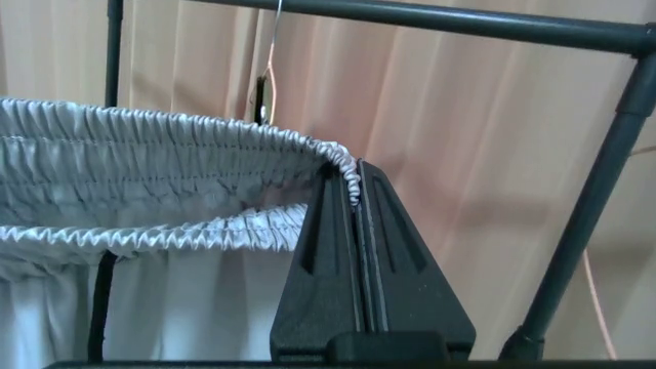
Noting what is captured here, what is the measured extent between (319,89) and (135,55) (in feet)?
1.499

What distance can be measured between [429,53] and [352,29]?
141 mm

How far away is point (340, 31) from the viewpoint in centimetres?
58.4

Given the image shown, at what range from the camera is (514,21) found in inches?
10.62

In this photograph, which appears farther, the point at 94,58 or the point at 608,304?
the point at 94,58

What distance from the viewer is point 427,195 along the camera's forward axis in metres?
0.599

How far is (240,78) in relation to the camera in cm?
68.5

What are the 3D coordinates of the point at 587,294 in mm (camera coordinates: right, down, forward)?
(429, 178, 545)

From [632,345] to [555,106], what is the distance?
0.410 metres

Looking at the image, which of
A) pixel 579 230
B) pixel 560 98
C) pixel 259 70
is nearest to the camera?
pixel 579 230

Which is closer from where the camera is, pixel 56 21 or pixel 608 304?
pixel 608 304

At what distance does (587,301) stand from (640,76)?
0.445 metres

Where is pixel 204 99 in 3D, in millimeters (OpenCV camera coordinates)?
(-255, -180, 692)

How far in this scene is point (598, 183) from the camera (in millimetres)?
246

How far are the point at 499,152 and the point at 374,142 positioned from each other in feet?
0.681

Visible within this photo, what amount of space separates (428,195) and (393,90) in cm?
19.5

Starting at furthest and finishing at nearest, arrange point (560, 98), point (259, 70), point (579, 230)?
1. point (259, 70)
2. point (560, 98)
3. point (579, 230)

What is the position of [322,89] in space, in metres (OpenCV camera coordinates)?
(-0.009, -0.180, 0.622)

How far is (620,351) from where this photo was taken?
0.547 m

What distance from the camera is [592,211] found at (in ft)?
0.832

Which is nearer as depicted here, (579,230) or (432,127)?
(579,230)

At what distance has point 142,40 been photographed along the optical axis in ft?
2.442

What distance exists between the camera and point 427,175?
591 mm
